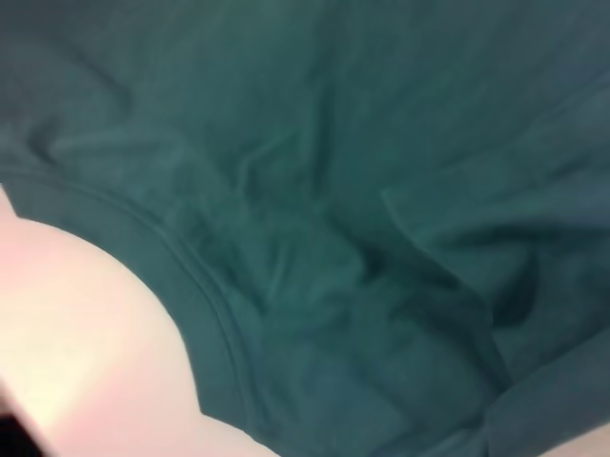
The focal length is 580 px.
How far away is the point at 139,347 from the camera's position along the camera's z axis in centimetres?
27.1

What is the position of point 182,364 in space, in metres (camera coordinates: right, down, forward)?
(-0.058, 0.061, 0.263)

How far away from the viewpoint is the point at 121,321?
277 millimetres

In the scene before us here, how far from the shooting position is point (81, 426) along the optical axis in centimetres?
27.3

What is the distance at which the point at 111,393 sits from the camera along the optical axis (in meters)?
0.271

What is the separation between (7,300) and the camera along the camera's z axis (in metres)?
0.302

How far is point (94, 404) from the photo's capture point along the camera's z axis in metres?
0.273

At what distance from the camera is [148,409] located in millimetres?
263

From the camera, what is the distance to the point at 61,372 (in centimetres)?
28.2

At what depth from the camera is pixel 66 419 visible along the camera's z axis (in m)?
0.276
